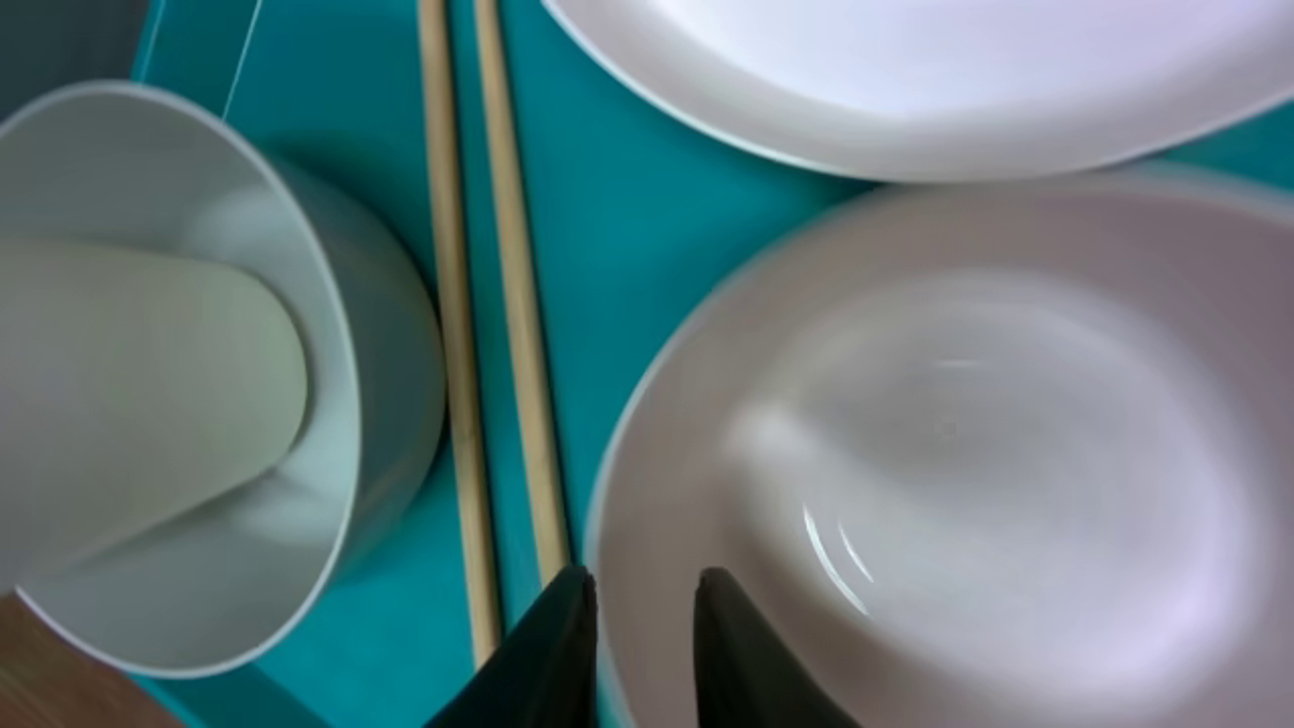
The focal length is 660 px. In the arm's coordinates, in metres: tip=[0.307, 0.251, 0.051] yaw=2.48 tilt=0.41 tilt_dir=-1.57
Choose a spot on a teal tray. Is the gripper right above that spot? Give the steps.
Teal tray: pixel (658, 205)
Where the gripper would land: (690, 516)
Offset right in the picture ≈ -0.012 m
Offset up in the picture ≈ 0.063 m
Picture right, in the arm's axes = (cos(yaw), sin(yaw)) = (cos(2.48), sin(2.48)) = (-0.789, 0.614)
Picture up, in the arm's axes = (-sin(yaw), cos(yaw)) = (-0.614, -0.789)
Move = offset right × picture right + offset up × picture up = -0.012 × (-0.789, 0.614) + 0.063 × (-0.614, -0.789) = (-0.029, -0.057) m
Target = tip + move = (0.307, 0.251) + (-0.029, -0.057) = (0.278, 0.194) m
Distance to move = √((-0.029)² + (-0.057)²) = 0.064 m
Lined up (within 0.02 m)? 0.064 ≥ 0.02, so no
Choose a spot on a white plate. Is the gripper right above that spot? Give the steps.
White plate: pixel (882, 89)
Where the gripper would land: (690, 516)
Offset right in the picture ≈ 0.034 m
Offset up in the picture ≈ 0.083 m
Picture right, in the arm's axes = (cos(yaw), sin(yaw)) = (cos(2.48), sin(2.48)) = (-0.789, 0.614)
Picture up, in the arm's axes = (-sin(yaw), cos(yaw)) = (-0.614, -0.789)
Move = offset right × picture right + offset up × picture up = 0.034 × (-0.789, 0.614) + 0.083 × (-0.614, -0.789) = (-0.078, -0.045) m
Target = tip + move = (0.307, 0.251) + (-0.078, -0.045) = (0.229, 0.206) m
Distance to move = √((-0.078)² + (-0.045)²) = 0.090 m
Lined up (within 0.02 m)? 0.090 ≥ 0.02, so no
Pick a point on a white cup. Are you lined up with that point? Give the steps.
White cup: pixel (150, 344)
Where the gripper would land: (690, 516)
Offset right in the picture ≈ -0.107 m
Offset up in the picture ≈ 0.033 m
Picture right, in the arm's axes = (cos(yaw), sin(yaw)) = (cos(2.48), sin(2.48)) = (-0.789, 0.614)
Picture up, in the arm's axes = (-sin(yaw), cos(yaw)) = (-0.614, -0.789)
Move = offset right × picture right + offset up × picture up = -0.107 × (-0.789, 0.614) + 0.033 × (-0.614, -0.789) = (0.064, -0.092) m
Target = tip + move = (0.307, 0.251) + (0.064, -0.092) = (0.371, 0.159) m
Distance to move = √(0.064² + (-0.092)²) = 0.112 m
Lined up (within 0.02 m)? 0.112 ≥ 0.02, so no
